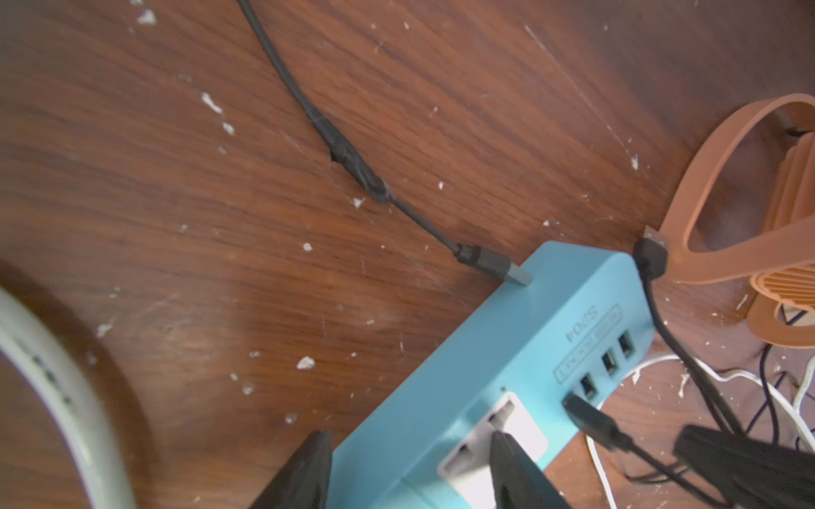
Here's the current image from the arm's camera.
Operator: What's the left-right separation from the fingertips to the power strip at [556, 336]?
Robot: For the power strip: 5.2cm to the right.
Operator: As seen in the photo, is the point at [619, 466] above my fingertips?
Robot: No.
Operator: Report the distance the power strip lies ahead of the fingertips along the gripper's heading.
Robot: Around 1.6cm forward.
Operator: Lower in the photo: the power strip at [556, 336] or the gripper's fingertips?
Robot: The gripper's fingertips are lower in the photo.
